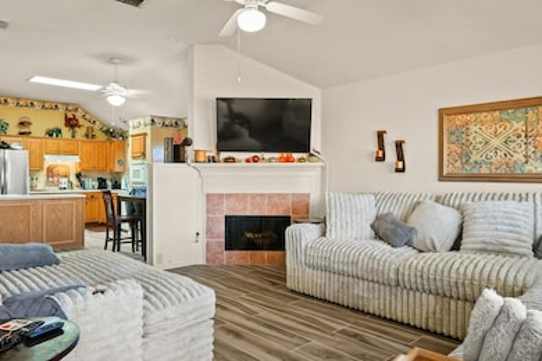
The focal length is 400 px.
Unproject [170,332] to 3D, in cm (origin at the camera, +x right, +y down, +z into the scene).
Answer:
(-57, 86, 224)

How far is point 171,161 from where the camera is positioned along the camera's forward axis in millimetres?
5243

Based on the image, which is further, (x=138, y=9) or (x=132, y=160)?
(x=132, y=160)

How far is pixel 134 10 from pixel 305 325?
11.3 feet

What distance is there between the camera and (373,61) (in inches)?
179

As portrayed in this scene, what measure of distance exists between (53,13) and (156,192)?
2.19 m

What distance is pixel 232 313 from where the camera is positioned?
11.2 feet

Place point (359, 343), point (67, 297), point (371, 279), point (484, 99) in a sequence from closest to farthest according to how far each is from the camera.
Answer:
point (67, 297) → point (359, 343) → point (371, 279) → point (484, 99)

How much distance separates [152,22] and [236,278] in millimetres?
3001

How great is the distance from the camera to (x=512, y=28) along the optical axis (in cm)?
353

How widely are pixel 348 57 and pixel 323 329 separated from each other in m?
3.00

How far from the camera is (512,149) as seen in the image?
382 centimetres

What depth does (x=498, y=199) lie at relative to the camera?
3.66m

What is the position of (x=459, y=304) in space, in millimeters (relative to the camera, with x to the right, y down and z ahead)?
(1352, 895, 2909)

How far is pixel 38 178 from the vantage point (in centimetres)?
850

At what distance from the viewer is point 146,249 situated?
509 centimetres

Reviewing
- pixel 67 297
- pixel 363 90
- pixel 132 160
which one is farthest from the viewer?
pixel 132 160

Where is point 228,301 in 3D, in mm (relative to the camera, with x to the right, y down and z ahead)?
(-395, 1124, 3694)

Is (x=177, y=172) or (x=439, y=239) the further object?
(x=177, y=172)

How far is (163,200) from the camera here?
4.93 m

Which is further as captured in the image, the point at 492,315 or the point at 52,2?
the point at 52,2

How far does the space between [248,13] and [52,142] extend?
7260 millimetres

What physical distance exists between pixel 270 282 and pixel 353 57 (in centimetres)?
269
